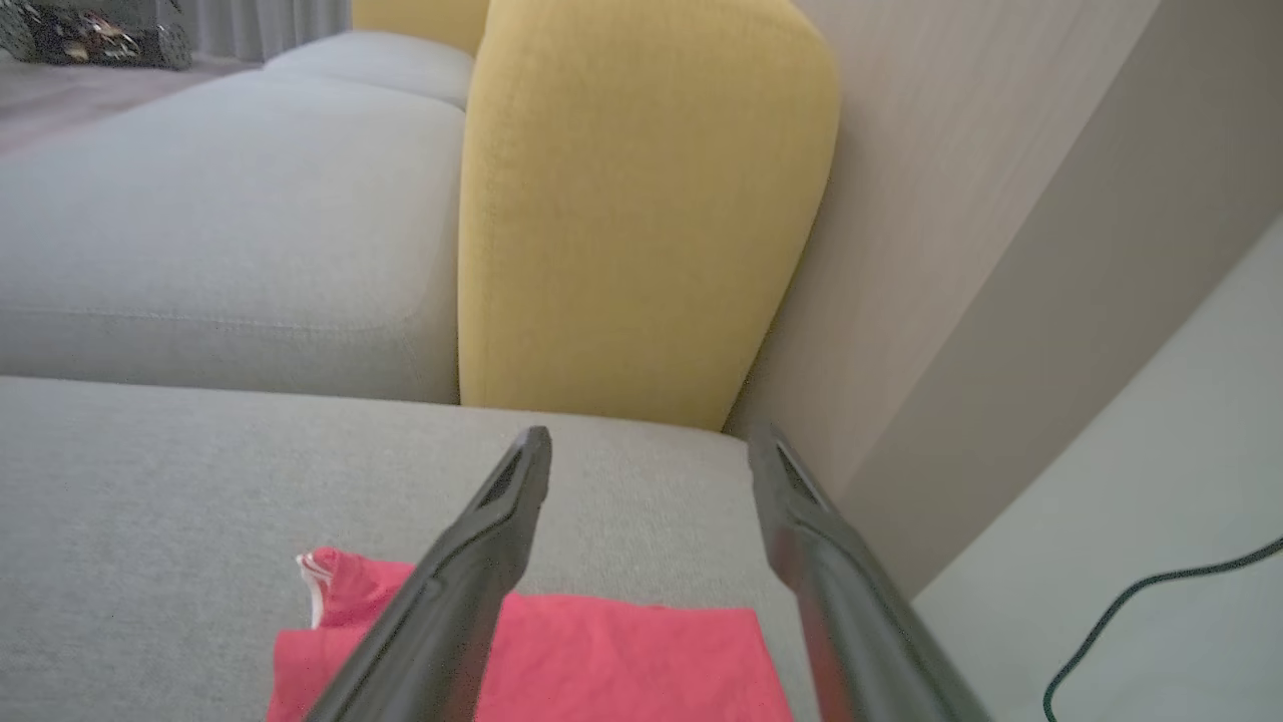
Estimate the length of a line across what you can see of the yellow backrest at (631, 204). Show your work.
Physical size ~ 29.6 cm
Endpoints: (462, 189), (812, 220)
Size in the image = sqrt((812 - 462)**2 + (220 - 189)**2) = 351 px
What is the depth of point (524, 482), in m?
0.090
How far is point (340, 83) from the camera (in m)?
1.125
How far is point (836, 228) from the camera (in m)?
0.440
